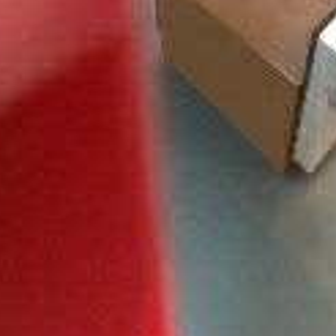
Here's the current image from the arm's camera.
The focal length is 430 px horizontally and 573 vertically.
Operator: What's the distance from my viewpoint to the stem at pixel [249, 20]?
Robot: 13.1 cm
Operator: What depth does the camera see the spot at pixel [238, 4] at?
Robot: 13.7 cm
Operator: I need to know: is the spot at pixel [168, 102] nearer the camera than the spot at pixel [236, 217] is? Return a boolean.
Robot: false
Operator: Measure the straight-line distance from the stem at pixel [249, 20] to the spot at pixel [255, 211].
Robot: 4.5 cm
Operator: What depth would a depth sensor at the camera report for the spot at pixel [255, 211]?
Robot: 12.8 cm
